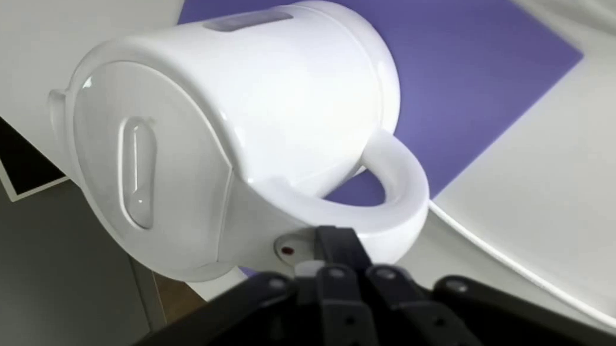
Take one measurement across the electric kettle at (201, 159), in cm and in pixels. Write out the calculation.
Real size: about 21.1 cm
Opposite edges: (77, 183), (396, 122)
Size in the image = sqrt((396 - 77)^2 + (183 - 122)^2) = 325 px
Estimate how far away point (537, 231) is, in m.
0.291
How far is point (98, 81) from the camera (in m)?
0.196
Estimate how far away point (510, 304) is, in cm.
11.2
